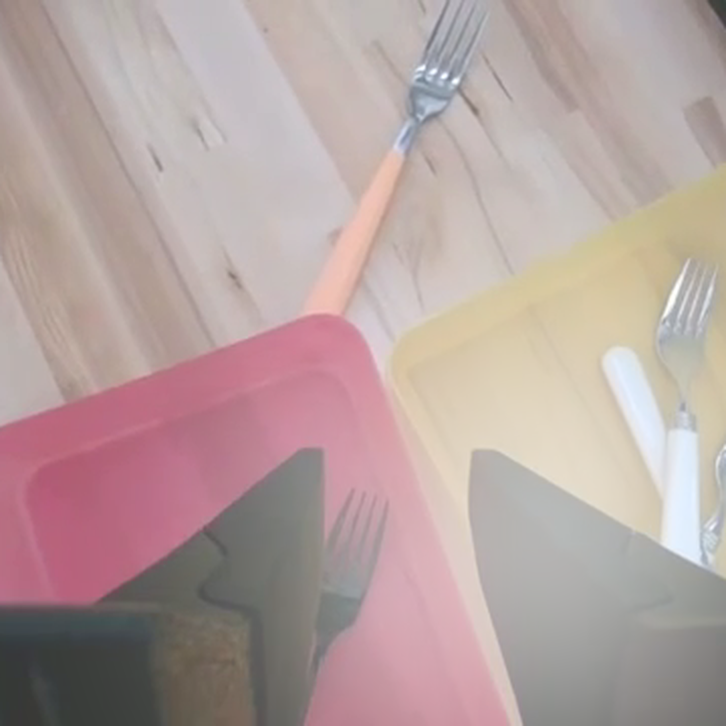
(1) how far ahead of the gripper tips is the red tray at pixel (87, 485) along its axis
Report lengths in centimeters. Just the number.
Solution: 17.5
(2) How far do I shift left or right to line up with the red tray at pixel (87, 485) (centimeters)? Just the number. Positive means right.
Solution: -12.9
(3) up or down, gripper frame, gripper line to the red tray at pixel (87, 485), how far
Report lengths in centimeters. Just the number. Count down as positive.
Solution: +10.6
